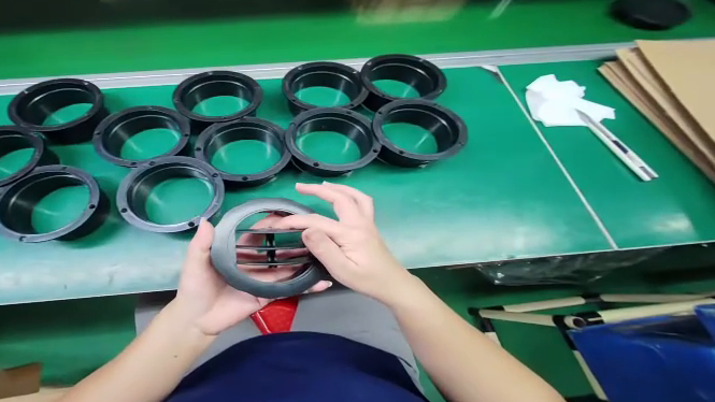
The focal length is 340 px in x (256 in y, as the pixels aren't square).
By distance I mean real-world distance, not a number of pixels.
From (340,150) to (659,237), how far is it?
447 mm

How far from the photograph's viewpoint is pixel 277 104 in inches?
20.05

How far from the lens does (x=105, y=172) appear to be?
39.2 centimetres

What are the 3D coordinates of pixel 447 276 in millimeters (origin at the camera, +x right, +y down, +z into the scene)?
(273, 325, 1255)

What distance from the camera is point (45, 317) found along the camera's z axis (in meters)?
0.924

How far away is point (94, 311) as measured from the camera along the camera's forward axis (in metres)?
0.960

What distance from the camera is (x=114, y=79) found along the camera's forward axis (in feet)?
1.319

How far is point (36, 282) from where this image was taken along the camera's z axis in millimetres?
331

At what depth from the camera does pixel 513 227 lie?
0.490 m

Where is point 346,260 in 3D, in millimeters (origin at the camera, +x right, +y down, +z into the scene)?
(-12, 68, 308)

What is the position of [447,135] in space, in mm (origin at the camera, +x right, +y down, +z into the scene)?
(115, -118, 495)

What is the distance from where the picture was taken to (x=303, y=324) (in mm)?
631

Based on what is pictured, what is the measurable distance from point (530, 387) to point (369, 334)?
0.261m

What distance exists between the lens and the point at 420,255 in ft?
1.454

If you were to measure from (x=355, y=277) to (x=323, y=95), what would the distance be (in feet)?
1.207
